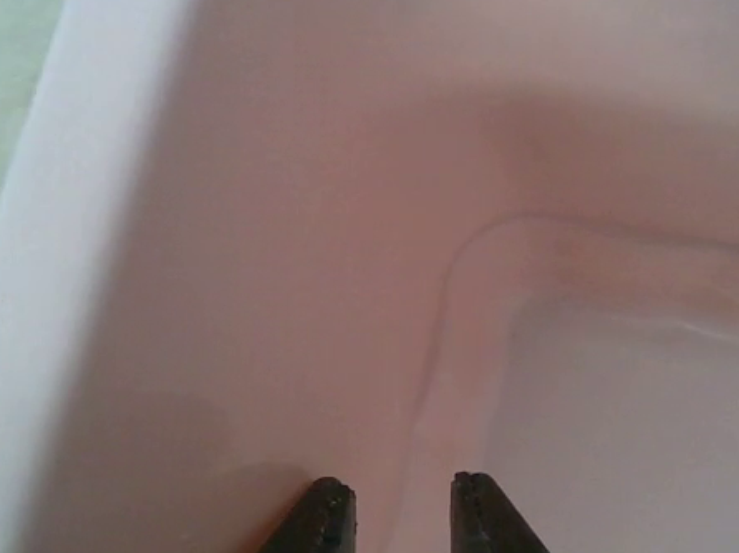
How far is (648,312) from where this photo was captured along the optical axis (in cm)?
16.9

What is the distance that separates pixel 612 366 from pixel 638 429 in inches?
0.68

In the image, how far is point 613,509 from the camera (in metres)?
0.159

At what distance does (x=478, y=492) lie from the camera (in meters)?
0.084

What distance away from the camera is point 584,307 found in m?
0.172

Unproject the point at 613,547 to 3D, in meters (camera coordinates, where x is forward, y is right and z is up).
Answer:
(0.157, 0.061, -0.067)

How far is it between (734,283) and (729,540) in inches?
2.53

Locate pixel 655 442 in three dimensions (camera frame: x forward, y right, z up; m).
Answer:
(0.162, 0.073, -0.043)

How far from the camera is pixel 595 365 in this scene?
0.169 meters

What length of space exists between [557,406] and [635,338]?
0.028 metres

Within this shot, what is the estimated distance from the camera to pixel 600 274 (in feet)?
0.558

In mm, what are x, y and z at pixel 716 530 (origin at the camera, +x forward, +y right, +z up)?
(155, 87, -63)

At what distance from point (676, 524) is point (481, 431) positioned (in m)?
0.053

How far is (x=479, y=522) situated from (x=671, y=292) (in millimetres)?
114

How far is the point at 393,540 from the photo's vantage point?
0.168 meters

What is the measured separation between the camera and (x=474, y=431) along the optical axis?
0.168 m

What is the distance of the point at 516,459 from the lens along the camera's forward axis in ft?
0.542

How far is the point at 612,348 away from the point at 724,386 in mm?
30
